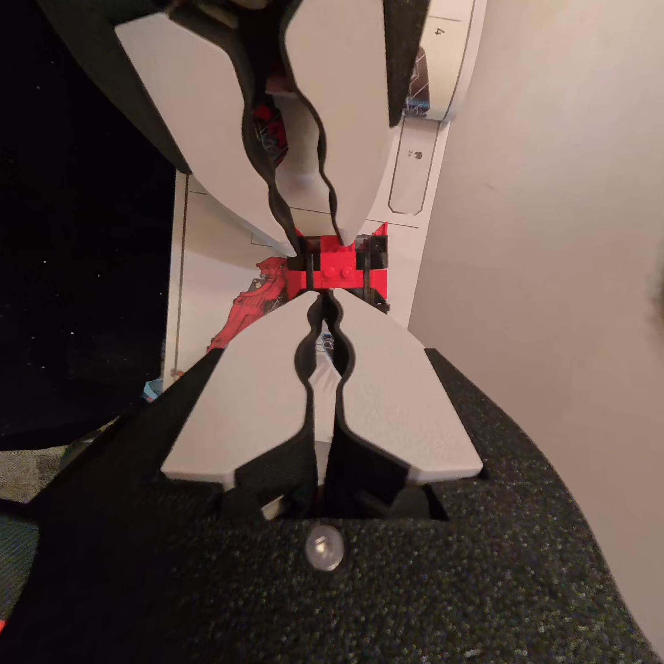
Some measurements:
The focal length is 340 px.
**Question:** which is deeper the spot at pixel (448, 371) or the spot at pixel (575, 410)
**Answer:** the spot at pixel (575, 410)

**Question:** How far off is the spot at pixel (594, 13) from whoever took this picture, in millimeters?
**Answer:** about 140mm

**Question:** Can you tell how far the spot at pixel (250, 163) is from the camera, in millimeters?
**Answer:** about 109mm

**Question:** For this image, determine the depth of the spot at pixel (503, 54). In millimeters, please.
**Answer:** about 145mm

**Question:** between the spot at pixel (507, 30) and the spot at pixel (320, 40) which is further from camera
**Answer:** the spot at pixel (507, 30)

